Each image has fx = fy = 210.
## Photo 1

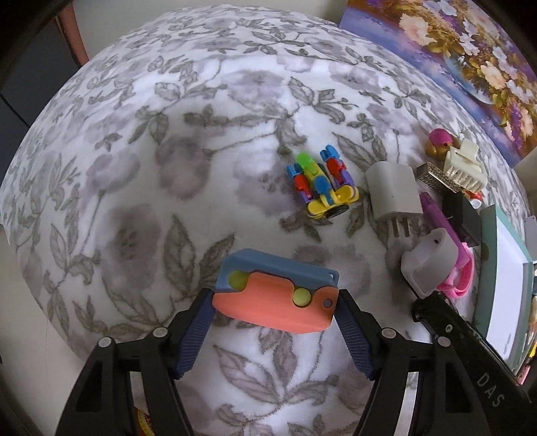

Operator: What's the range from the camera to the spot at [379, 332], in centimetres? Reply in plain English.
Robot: The camera is 7.1 centimetres from the spot at [379, 332].
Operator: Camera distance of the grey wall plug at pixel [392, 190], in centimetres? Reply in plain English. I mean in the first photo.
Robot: It's roughly 13.0 centimetres from the lens.
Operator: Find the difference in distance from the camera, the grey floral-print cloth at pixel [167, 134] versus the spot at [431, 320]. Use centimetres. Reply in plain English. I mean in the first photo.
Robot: My estimate is 3.3 centimetres.
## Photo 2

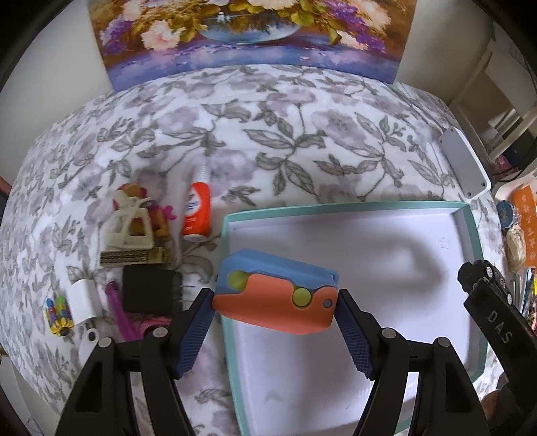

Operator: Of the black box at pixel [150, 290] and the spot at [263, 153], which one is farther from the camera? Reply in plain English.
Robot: The spot at [263, 153] is further away.
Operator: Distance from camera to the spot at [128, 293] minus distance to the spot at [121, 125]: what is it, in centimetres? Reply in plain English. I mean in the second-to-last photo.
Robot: Around -2.9 centimetres, I think.
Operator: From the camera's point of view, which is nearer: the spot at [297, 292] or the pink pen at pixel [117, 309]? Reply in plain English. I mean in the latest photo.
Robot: Looks like the spot at [297, 292].
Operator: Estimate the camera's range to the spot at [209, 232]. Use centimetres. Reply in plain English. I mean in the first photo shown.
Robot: I'd estimate 13.6 centimetres.
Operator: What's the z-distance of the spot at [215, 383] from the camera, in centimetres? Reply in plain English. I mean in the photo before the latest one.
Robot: About 11.3 centimetres from the camera.
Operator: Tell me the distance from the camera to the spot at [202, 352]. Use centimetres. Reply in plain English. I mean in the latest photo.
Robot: Estimated at 15.3 centimetres.
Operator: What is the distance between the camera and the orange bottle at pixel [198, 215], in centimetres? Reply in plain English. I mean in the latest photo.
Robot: It's about 16.8 centimetres away.
